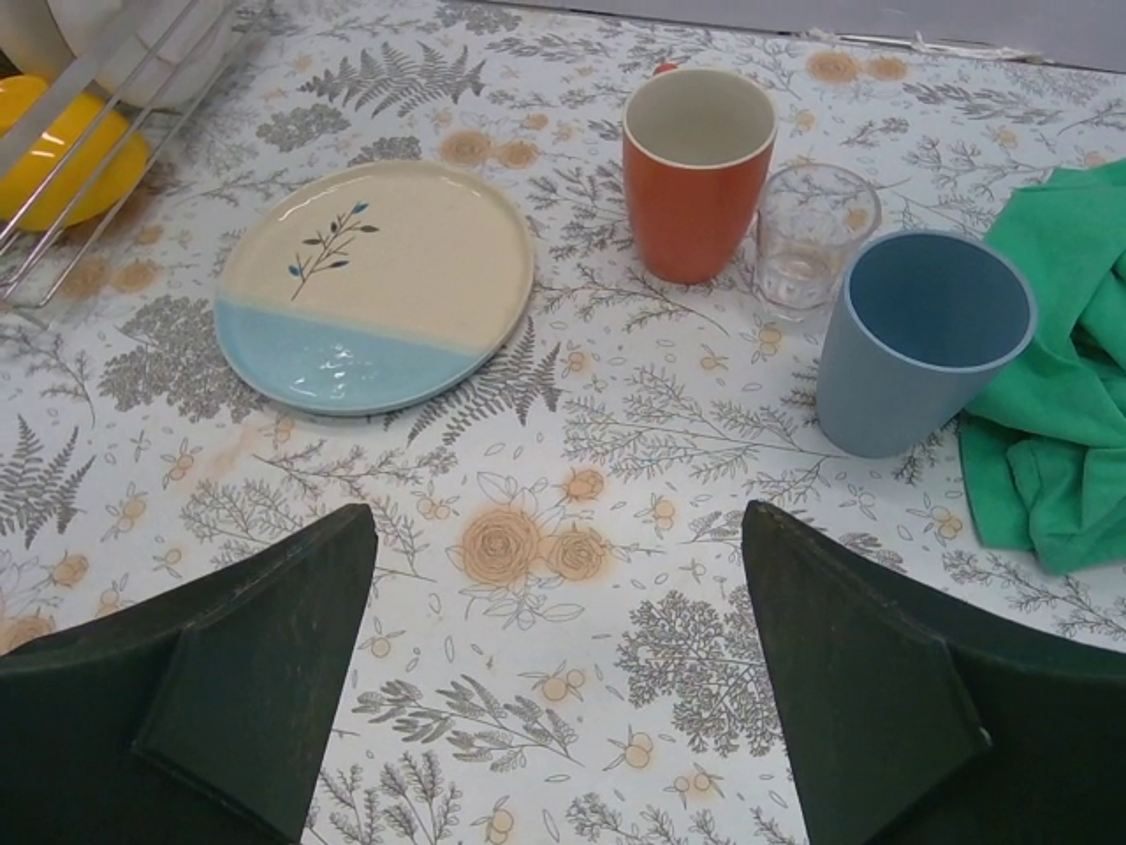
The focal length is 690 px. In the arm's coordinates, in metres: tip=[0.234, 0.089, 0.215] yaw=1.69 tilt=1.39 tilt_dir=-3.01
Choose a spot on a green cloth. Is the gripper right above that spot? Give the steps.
Green cloth: pixel (1045, 426)
Where the gripper would land: (596, 686)
Offset right in the image ≈ 0.213 m
Offset up in the image ≈ 0.103 m
Image right, in the arm's axes = (cos(yaw), sin(yaw)) = (cos(1.69), sin(1.69)) = (-0.119, 0.993)
Image up, in the arm's axes = (-sin(yaw), cos(yaw)) = (-0.993, -0.119)
Move = offset right × image right + offset up × image up = 0.213 × (-0.119, 0.993) + 0.103 × (-0.993, -0.119) = (-0.128, 0.199) m
New position = tip + move = (0.234, 0.089) + (-0.128, 0.199) = (0.106, 0.288) m
Distance to move = √((-0.128)² + 0.199²) = 0.237 m
Lined up (within 0.02 m)? 0.237 ≥ 0.02, so no
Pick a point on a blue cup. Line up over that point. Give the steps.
Blue cup: pixel (933, 312)
Where the gripper would land: (596, 686)
Offset right in the image ≈ 0.170 m
Offset up in the image ≈ 0.160 m
Image right, in the arm's axes = (cos(yaw), sin(yaw)) = (cos(1.69), sin(1.69)) = (-0.119, 0.993)
Image up, in the arm's axes = (-sin(yaw), cos(yaw)) = (-0.993, -0.119)
Move = offset right × image right + offset up × image up = 0.170 × (-0.119, 0.993) + 0.160 × (-0.993, -0.119) = (-0.179, 0.150) m
New position = tip + move = (0.234, 0.089) + (-0.179, 0.150) = (0.055, 0.239) m
Distance to move = √((-0.179)² + 0.150²) = 0.234 m
Lined up before moving (within 0.02 m)? 0.234 ≥ 0.02, so no
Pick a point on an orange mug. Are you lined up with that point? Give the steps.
Orange mug: pixel (701, 124)
Where the gripper would land: (596, 686)
Offset right in the image ≈ 0.068 m
Offset up in the image ≈ 0.292 m
Image right, in the arm's axes = (cos(yaw), sin(yaw)) = (cos(1.69), sin(1.69)) = (-0.119, 0.993)
Image up, in the arm's axes = (-sin(yaw), cos(yaw)) = (-0.993, -0.119)
Move = offset right × image right + offset up × image up = 0.068 × (-0.119, 0.993) + 0.292 × (-0.993, -0.119) = (-0.298, 0.033) m
New position = tip + move = (0.234, 0.089) + (-0.298, 0.033) = (-0.064, 0.122) m
Distance to move = √((-0.298)² + 0.033²) = 0.300 m
Lined up (within 0.02 m)? 0.300 ≥ 0.02, so no
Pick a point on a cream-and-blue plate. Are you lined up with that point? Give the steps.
Cream-and-blue plate: pixel (380, 282)
Where the gripper would land: (596, 686)
Offset right in the image ≈ -0.137 m
Offset up in the image ≈ 0.251 m
Image right, in the arm's axes = (cos(yaw), sin(yaw)) = (cos(1.69), sin(1.69)) = (-0.119, 0.993)
Image up, in the arm's axes = (-sin(yaw), cos(yaw)) = (-0.993, -0.119)
Move = offset right × image right + offset up × image up = -0.137 × (-0.119, 0.993) + 0.251 × (-0.993, -0.119) = (-0.233, -0.166) m
New position = tip + move = (0.234, 0.089) + (-0.233, -0.166) = (0.001, -0.077) m
Distance to move = √((-0.233)² + (-0.166)²) = 0.286 m
Lined up (within 0.02 m)? 0.286 ≥ 0.02, so no
